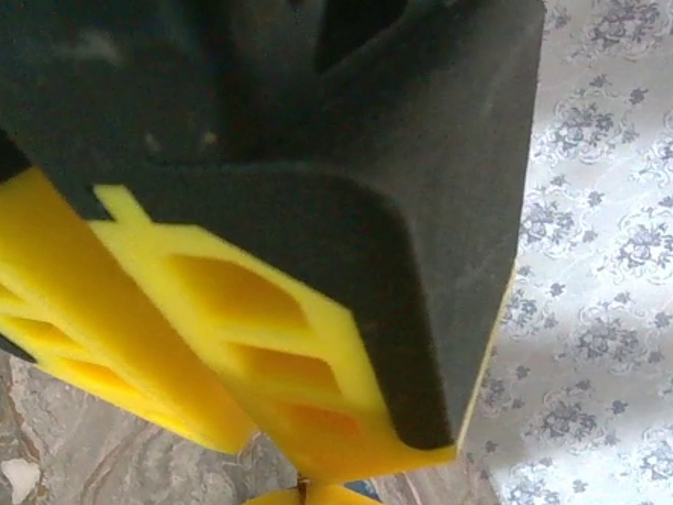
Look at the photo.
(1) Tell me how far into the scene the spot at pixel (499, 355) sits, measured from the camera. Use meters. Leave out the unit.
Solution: 0.589
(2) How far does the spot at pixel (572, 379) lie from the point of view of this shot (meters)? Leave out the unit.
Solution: 0.554
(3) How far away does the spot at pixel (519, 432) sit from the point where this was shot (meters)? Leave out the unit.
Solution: 0.582
